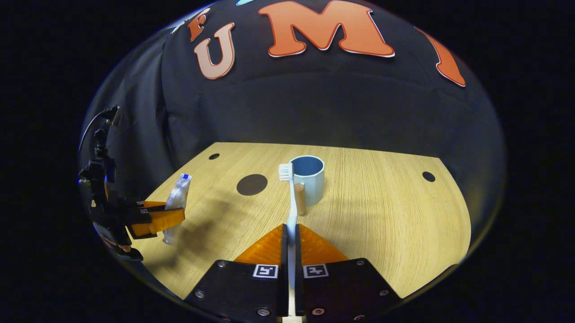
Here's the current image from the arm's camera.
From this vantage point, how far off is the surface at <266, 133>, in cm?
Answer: 57.9 centimeters
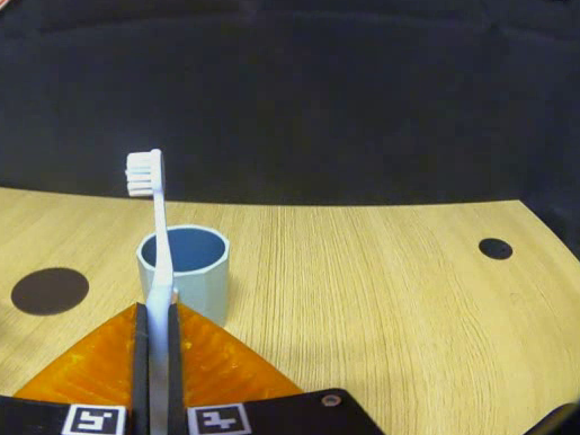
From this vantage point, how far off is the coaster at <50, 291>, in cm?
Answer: 34.2 centimeters
